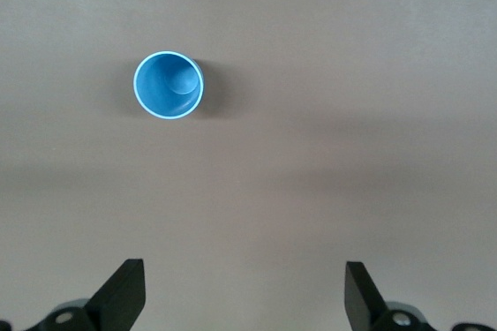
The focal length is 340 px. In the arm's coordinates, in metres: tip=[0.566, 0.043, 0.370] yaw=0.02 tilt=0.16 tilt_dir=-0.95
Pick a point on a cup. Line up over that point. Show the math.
Cup: pixel (169, 78)
Going straight down, the gripper lands at: (238, 123)
Gap right in the picture ≈ -0.097 m
Gap up in the picture ≈ 0.070 m
Picture right, in the arm's axes = (cos(yaw), sin(yaw)) = (cos(0.02), sin(0.02)) = (1.000, 0.020)
Picture up, in the arm's axes = (-sin(yaw), cos(yaw)) = (-0.020, 1.000)
Move = gap right × picture right + gap up × picture up = -0.097 × (1.000, 0.020) + 0.070 × (-0.020, 1.000) = (-0.098, 0.068) m
New position = tip + move = (0.566, 0.043) + (-0.098, 0.068) = (0.468, 0.111) m
Distance to move = √((-0.098)² + 0.068²) = 0.119 m
Lined up before moving (within 0.02 m)? 0.119 ≥ 0.02, so no
